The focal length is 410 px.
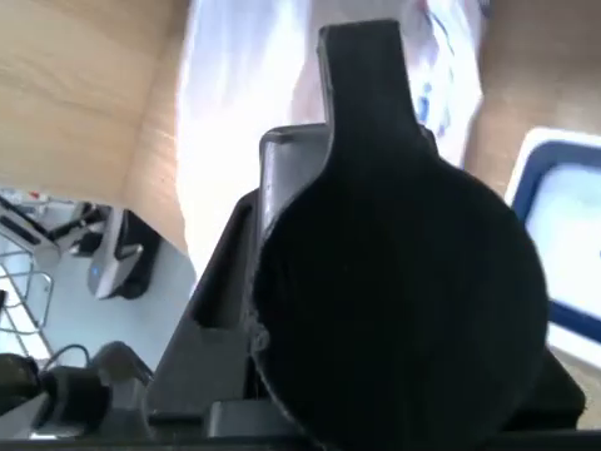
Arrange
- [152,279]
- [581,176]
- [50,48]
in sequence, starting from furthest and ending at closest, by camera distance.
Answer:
[152,279] > [50,48] > [581,176]

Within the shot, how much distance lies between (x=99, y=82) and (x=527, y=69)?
1.784 ft

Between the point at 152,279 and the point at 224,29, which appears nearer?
the point at 224,29

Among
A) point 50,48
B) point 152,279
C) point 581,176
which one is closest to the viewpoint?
point 581,176

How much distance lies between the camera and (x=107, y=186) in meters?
0.64

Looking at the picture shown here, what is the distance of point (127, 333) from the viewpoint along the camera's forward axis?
1.82m

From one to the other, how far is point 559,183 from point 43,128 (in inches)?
23.75

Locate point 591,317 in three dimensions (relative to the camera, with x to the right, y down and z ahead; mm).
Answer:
(156, 50, 221)

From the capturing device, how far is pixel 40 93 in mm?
533

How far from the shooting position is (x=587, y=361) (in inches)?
8.60

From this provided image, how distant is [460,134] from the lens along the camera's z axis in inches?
11.05

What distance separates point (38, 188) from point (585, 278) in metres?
0.64

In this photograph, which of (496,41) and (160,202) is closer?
(496,41)

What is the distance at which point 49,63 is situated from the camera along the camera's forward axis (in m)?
0.53

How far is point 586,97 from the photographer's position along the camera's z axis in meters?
0.24

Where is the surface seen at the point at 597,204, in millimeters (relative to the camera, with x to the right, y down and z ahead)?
(165, -11, 228)

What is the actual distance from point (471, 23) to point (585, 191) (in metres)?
0.14

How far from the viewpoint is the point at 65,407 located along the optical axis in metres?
0.48

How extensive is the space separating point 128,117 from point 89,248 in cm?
140.6

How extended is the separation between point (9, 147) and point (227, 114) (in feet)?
1.22

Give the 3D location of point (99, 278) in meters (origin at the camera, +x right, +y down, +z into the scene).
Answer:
(-0.837, 0.222, 1.685)

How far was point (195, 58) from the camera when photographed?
309mm
